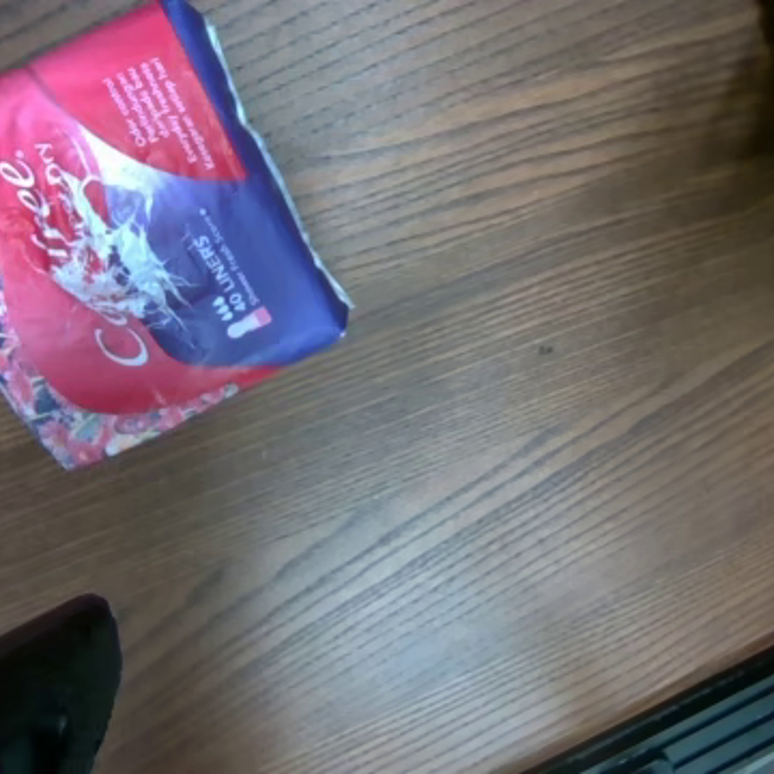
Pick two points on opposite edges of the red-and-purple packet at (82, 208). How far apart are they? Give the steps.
True span ≈ 12.4 cm
Edge pixels: (13, 72), (187, 415)
Apparent span = √((187 - 13)² + (415 - 72)²) = 385 px
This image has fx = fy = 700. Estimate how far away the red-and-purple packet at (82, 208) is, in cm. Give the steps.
Depth = focal length · true span / apparent span = 700 · 12.4 / 385 = 22.5 cm
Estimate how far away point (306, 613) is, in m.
0.356
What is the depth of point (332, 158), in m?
0.303
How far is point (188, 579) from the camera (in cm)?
33.5
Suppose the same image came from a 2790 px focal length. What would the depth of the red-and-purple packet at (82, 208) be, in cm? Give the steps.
Depth = focal length · true span / apparent span = 2790 · 12.4 / 385 = 89.9 cm
